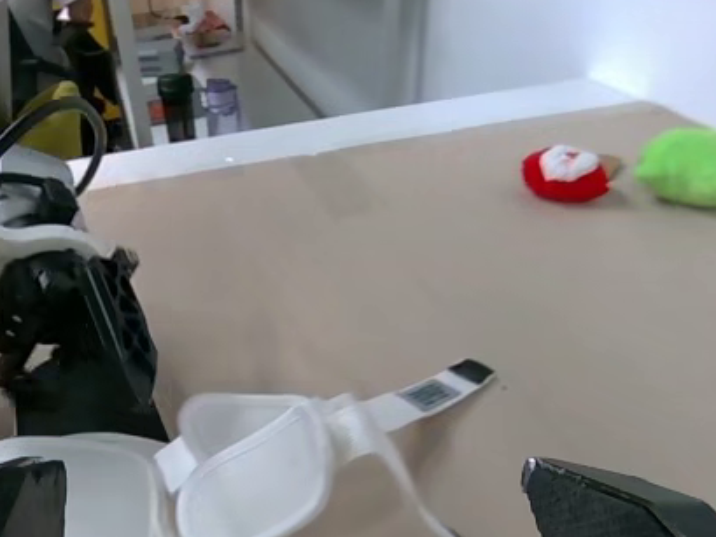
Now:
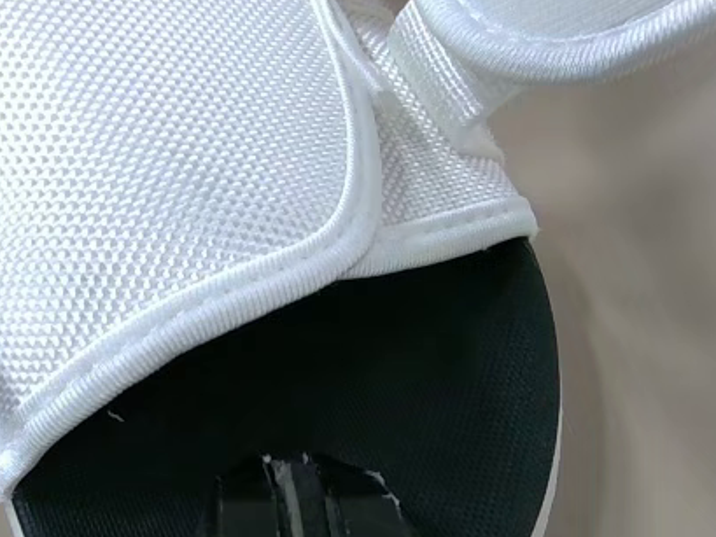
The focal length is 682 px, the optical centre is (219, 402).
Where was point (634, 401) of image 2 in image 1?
out of view
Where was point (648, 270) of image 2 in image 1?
out of view
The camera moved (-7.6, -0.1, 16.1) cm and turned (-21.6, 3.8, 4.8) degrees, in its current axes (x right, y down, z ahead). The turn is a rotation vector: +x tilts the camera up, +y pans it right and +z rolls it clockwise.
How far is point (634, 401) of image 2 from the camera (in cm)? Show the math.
Same point in image 1: out of view, so can't triangulate
Depth ≈ 12.8 cm
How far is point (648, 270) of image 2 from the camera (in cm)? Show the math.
Same point in image 1: out of view, so can't triangulate
Depth ≈ 14.3 cm
